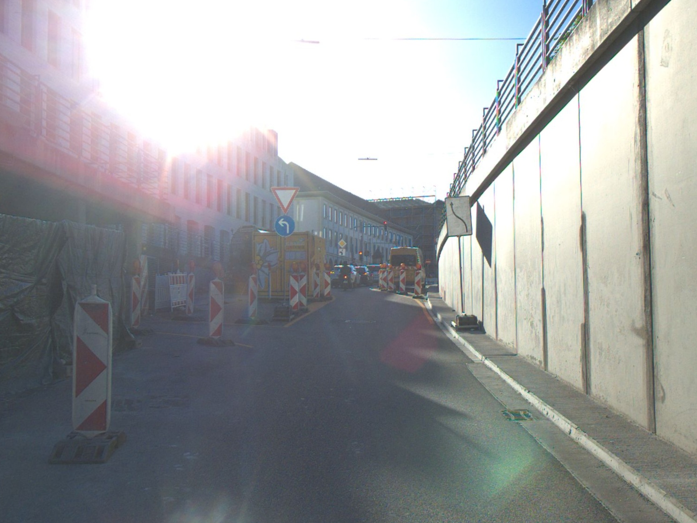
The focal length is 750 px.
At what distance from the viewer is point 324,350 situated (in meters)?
13.8

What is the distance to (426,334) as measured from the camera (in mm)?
17020

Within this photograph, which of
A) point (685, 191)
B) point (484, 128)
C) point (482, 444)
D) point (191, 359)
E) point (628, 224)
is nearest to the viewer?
point (685, 191)

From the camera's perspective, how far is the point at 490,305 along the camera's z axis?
1565cm

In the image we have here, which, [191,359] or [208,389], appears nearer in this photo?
[208,389]

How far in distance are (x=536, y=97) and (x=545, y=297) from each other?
2.68 m

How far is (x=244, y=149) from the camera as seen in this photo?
70.1 meters

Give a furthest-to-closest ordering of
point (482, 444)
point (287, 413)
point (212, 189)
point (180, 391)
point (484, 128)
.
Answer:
point (212, 189), point (484, 128), point (180, 391), point (287, 413), point (482, 444)

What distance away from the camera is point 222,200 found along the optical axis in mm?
64521

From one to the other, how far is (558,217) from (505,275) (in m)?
4.06

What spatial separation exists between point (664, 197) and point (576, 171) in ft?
8.28

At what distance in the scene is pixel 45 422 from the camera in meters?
7.19

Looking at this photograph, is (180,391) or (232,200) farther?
(232,200)

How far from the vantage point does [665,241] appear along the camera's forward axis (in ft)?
20.7

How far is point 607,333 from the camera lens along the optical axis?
782 centimetres

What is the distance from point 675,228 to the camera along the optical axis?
6145mm

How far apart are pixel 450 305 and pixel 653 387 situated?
19.2 metres

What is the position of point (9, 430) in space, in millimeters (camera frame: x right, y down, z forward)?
(-3076, 1458, 6855)

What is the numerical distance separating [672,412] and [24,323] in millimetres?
7180

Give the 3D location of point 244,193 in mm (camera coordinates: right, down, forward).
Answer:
(-9647, -5967, 69806)

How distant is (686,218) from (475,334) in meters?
9.94

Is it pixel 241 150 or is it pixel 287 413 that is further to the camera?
pixel 241 150

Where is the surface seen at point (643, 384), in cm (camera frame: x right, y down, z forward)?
(271, 108, 690)
